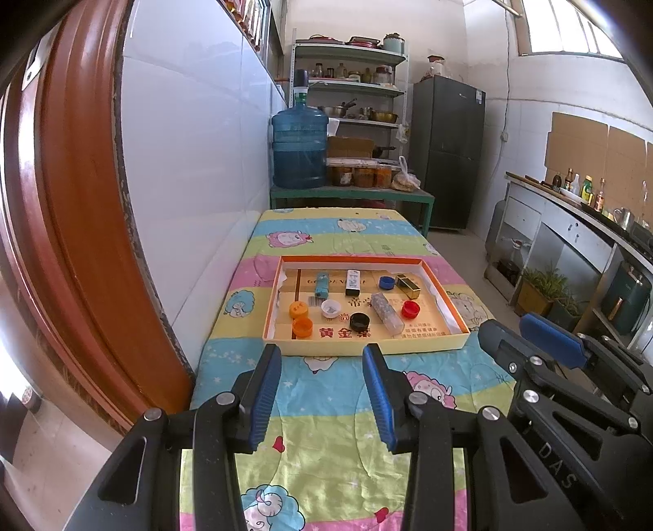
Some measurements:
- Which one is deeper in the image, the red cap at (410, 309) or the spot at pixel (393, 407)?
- The red cap at (410, 309) is deeper.
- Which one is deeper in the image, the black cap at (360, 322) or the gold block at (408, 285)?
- The gold block is deeper.
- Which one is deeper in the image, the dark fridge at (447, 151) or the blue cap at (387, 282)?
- The dark fridge is deeper.
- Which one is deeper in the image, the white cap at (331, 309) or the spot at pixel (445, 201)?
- The spot at pixel (445, 201) is deeper.
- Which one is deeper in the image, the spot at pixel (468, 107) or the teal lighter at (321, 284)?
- The spot at pixel (468, 107) is deeper.
